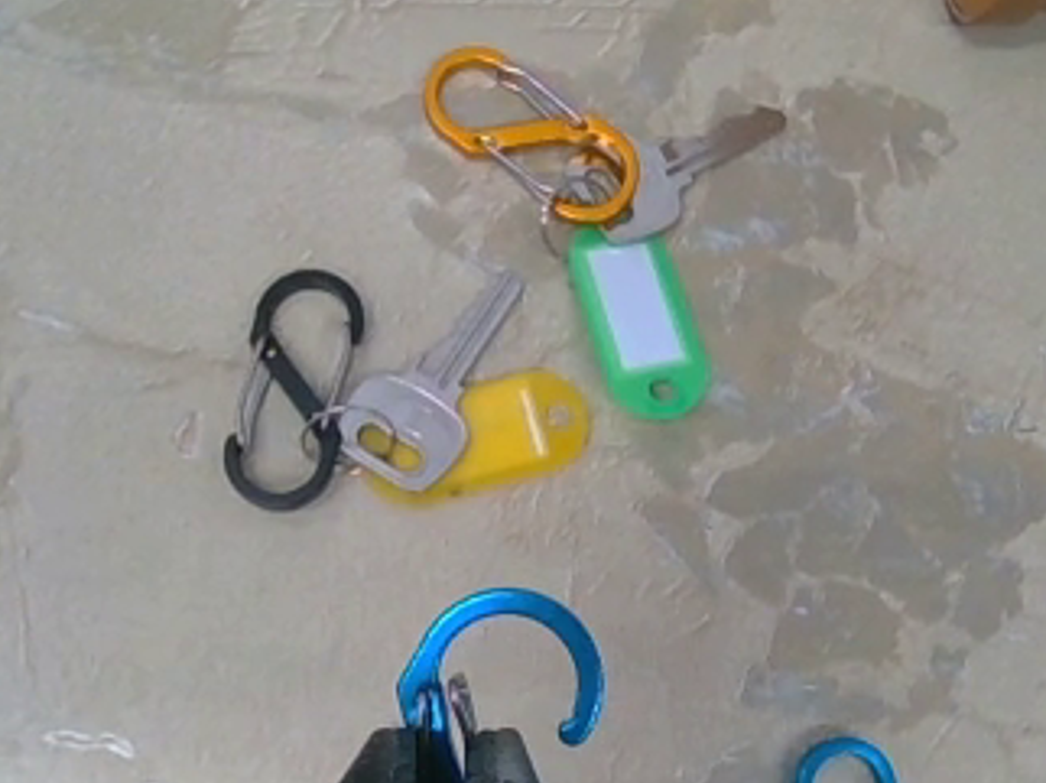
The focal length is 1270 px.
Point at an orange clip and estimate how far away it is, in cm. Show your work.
Position in the image: (579, 131)
Endpoints: (433, 72), (628, 201)
Apparent size = √((628 − 433)² + (201 − 72)²) = 234 px
Actual size ≈ 5.2 cm
Distance = focal length × actual size ÷ apparent size = 1270 × 5.2 ÷ 234 = 28.2 cm
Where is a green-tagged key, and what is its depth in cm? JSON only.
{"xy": [644, 333], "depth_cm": 26.6}
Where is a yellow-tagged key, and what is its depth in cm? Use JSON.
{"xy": [527, 420], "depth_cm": 26.5}
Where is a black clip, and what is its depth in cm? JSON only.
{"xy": [267, 359], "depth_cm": 25.6}
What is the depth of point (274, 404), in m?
0.260
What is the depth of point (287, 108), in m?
0.269
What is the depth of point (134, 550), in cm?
25.2
